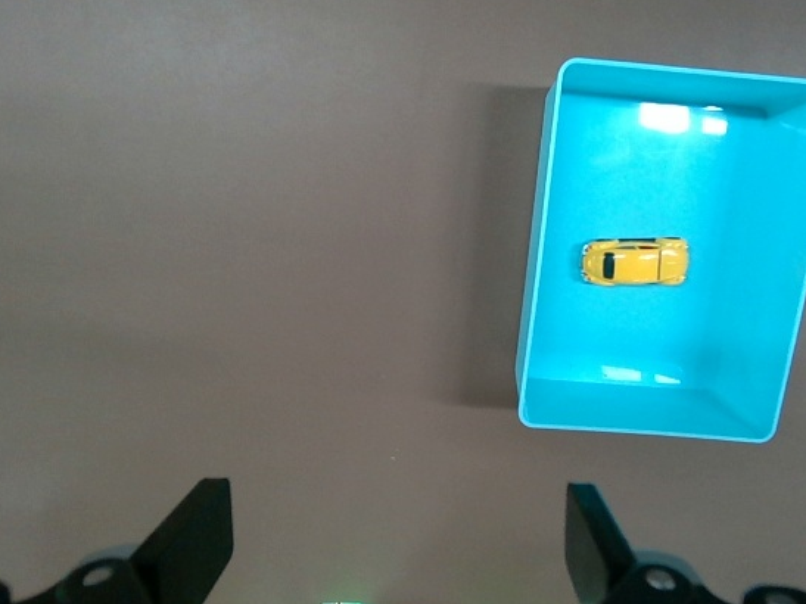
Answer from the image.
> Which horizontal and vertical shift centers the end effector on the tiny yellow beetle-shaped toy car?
20.4 cm right, 4.0 cm up
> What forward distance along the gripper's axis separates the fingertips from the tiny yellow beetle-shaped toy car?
around 39.7 cm
